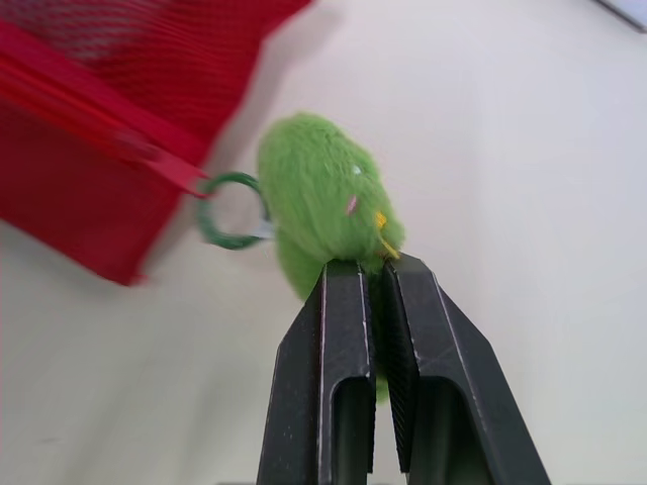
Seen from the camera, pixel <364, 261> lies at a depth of 9 cm.
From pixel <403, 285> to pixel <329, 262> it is 2 cm.
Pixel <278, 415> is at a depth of 6 cm.
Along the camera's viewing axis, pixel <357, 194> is 9 cm out.
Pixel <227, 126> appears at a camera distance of 14 cm.
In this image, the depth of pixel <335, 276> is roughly 8 cm.
